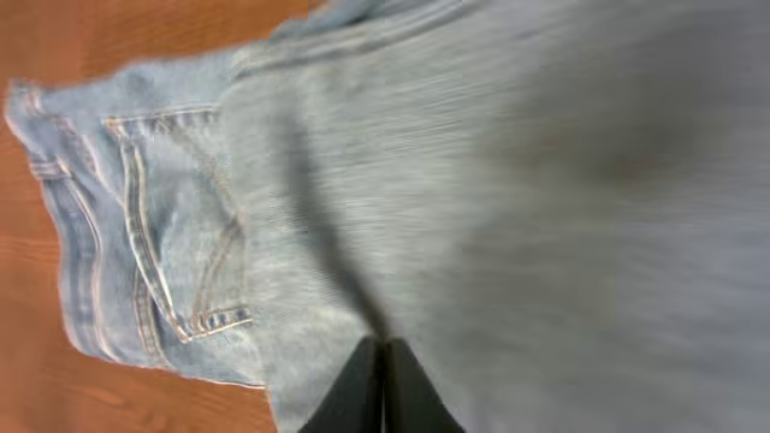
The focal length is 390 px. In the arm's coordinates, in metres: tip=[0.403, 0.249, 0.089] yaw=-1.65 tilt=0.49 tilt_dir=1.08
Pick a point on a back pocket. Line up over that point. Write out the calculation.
Back pocket: at (183, 223)
Going straight down, the gripper lands at: (476, 245)
Offset right in the picture ≈ -0.172 m
Offset up in the picture ≈ -0.005 m, after correcting for the viewing angle (in raw pixels, the point is above the landing spot)
Picture right, in the arm's axes = (cos(yaw), sin(yaw)) = (cos(-1.65), sin(-1.65)) = (-0.079, -0.997)
Picture up, in the arm's axes = (-sin(yaw), cos(yaw)) = (0.997, -0.079)
Move = offset right × picture right + offset up × picture up = -0.172 × (-0.079, -0.997) + (-0.005) × (0.997, -0.079) = (0.009, 0.172) m
New position = tip + move = (0.403, 0.249) + (0.009, 0.172) = (0.412, 0.421) m
Distance to move = √(0.009² + 0.172²) = 0.172 m
Lined up to begin with (within 0.02 m)? 0.172 ≥ 0.02, so no
